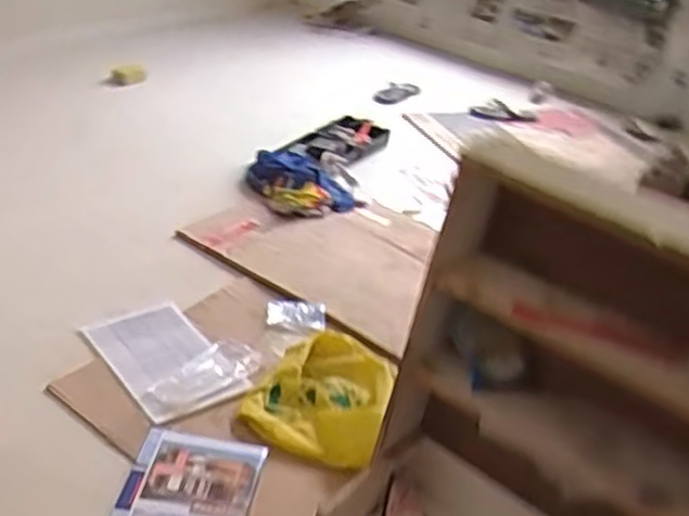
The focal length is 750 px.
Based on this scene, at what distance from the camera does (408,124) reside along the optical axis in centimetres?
249.3

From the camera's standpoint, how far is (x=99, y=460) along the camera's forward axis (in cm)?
116.5

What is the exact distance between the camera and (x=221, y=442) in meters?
1.216

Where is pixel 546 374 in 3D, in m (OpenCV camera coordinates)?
(0.248, 0.148, 0.995)

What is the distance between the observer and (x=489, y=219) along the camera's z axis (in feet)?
3.096

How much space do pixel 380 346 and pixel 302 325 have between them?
160 millimetres

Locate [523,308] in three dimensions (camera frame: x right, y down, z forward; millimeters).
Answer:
(212, 63, 964)

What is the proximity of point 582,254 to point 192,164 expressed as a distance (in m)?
1.490

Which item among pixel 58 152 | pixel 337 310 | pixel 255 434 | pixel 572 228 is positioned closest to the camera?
pixel 572 228

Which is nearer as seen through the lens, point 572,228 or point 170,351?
point 572,228

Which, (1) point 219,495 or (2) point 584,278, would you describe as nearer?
(2) point 584,278

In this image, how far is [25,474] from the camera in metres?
1.108

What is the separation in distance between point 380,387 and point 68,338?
604 mm

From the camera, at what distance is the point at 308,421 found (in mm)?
1294

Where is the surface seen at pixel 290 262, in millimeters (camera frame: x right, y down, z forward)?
(-128, 13, 1719)

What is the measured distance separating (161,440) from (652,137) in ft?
6.636

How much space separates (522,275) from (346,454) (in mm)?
450

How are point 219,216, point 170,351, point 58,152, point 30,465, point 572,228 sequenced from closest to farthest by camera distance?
1. point 572,228
2. point 30,465
3. point 170,351
4. point 219,216
5. point 58,152

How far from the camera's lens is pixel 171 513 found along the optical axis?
3.576 feet

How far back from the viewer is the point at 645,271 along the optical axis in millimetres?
870

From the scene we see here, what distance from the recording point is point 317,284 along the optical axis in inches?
66.92

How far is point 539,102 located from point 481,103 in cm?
20.8

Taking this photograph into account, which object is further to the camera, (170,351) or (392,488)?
(170,351)
